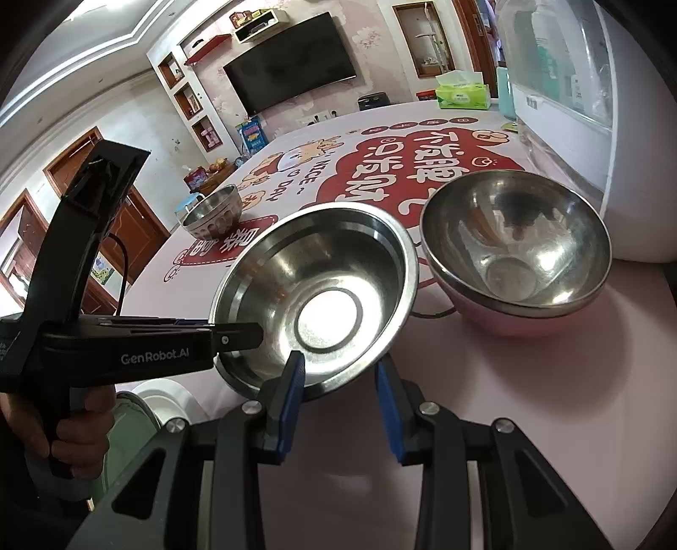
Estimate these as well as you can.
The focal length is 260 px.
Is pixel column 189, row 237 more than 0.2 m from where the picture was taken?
Yes.

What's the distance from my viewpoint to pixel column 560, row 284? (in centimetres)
About 10.7 cm.

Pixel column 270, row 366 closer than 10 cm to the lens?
No.

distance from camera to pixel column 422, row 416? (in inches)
About 2.9 in.

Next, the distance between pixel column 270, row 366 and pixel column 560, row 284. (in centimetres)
About 19.0 cm.

